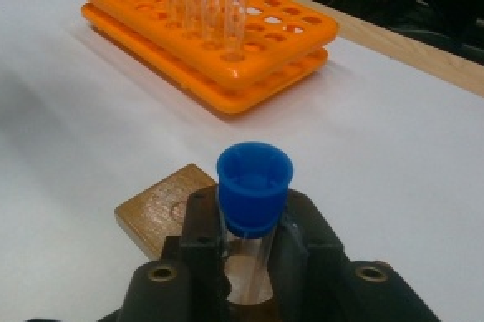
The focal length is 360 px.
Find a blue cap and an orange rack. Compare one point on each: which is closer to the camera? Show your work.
Blue cap: pixel (256, 168), depth ≈ 7.9 cm
Orange rack: pixel (289, 32), depth ≈ 29.5 cm
Compare the depths: 7.9 < 29.5
Answer: blue cap
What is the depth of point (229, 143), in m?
0.270
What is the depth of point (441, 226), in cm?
22.1
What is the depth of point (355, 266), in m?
0.072
